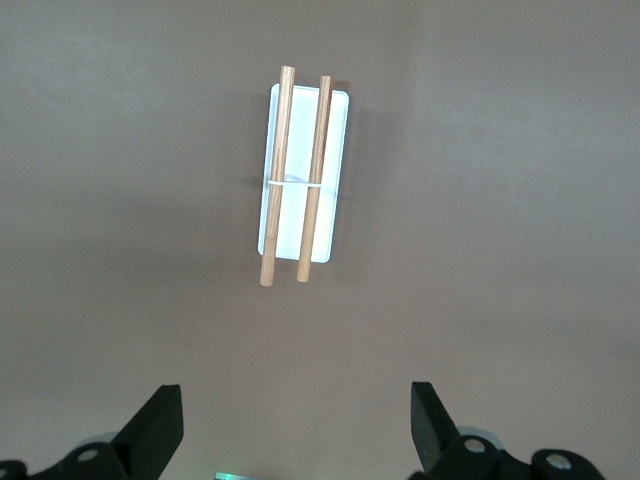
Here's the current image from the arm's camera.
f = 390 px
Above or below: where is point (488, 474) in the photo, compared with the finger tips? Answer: below
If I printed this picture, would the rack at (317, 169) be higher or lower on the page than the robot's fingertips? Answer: higher
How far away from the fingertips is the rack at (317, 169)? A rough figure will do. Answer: 32 cm
